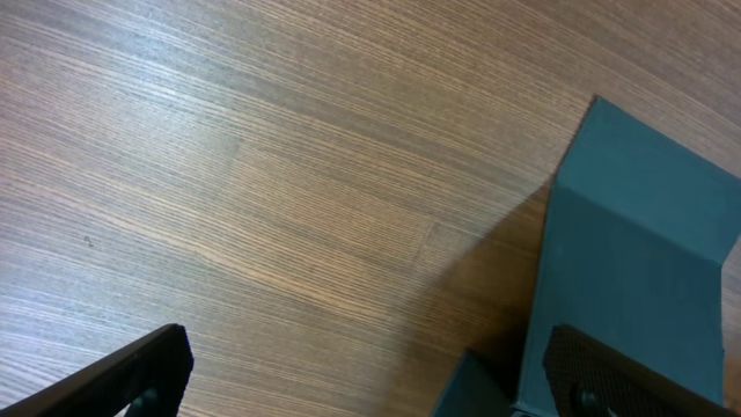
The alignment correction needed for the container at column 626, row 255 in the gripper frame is 219 millimeters to the right and 103 millimeters down.
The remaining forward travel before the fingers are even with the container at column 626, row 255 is 199 millimeters.
